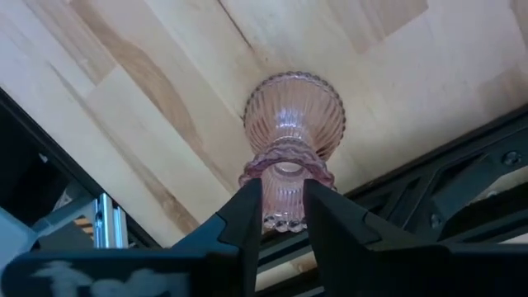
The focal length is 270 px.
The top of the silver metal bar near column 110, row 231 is one inch above the table.
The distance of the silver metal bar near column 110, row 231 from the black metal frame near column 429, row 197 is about ten inches.
